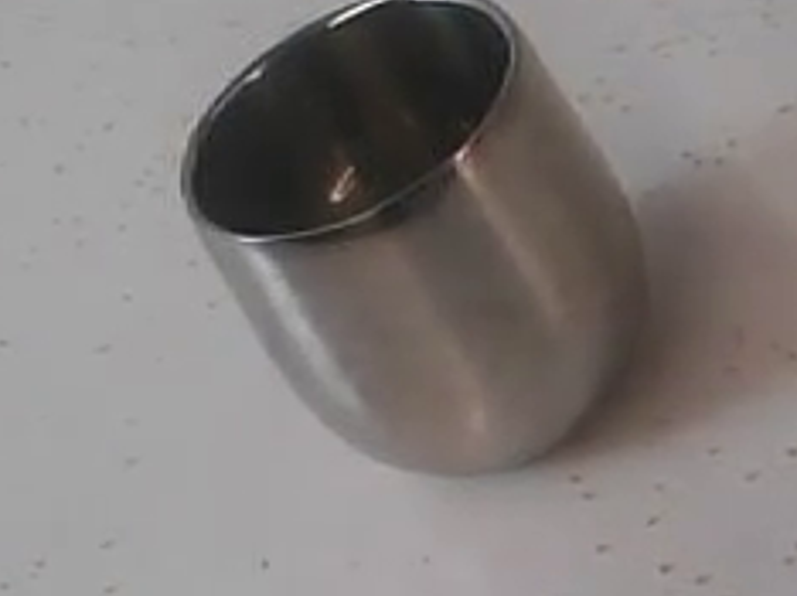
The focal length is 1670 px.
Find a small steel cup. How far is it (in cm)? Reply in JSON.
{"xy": [410, 212], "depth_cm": 27.8}
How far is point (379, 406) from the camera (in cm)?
30.4
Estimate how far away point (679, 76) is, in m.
0.400
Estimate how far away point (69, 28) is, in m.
0.544
